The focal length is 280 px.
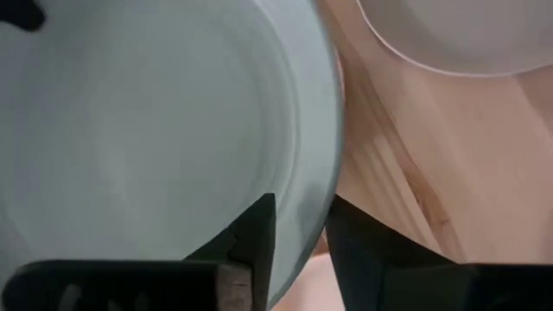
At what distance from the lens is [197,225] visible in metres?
0.135

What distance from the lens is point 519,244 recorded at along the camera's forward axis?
0.651 ft

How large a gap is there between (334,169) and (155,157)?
0.314ft

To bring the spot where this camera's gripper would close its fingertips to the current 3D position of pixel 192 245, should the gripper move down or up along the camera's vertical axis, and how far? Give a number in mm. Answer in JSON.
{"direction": "down", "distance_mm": 23}

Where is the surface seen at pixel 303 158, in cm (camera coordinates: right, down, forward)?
(0.9, 0.0, 10.0)

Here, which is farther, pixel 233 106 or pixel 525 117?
pixel 525 117

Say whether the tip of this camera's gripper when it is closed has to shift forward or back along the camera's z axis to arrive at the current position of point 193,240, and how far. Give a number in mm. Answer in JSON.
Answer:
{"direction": "forward", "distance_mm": 24}

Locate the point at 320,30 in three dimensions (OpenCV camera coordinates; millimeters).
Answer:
(13, -40, 87)

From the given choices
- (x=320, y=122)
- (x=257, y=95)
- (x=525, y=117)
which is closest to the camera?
(x=320, y=122)

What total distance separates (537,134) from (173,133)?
23.5 centimetres

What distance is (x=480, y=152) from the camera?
20.5 centimetres

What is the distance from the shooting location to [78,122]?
5.67 inches

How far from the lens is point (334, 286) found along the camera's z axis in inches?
10.27

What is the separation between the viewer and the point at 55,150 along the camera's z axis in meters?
0.143

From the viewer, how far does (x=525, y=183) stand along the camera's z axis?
194 mm

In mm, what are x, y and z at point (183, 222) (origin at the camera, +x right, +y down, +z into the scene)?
(-47, 32, 137)

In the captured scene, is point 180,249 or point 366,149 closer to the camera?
point 180,249

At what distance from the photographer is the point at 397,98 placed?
22.6cm

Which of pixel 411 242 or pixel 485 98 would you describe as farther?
pixel 485 98

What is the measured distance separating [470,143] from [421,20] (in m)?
0.102

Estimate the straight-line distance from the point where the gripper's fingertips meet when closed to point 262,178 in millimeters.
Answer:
26

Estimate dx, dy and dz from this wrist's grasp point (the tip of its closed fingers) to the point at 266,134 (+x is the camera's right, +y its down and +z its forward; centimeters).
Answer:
(-1.5, -3.0, 1.5)

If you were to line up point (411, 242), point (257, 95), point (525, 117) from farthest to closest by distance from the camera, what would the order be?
point (525, 117)
point (257, 95)
point (411, 242)

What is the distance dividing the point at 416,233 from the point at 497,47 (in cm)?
15.0

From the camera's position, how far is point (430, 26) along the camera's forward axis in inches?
8.32

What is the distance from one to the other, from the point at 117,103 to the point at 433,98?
21.6cm

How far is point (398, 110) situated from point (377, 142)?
3.1 cm
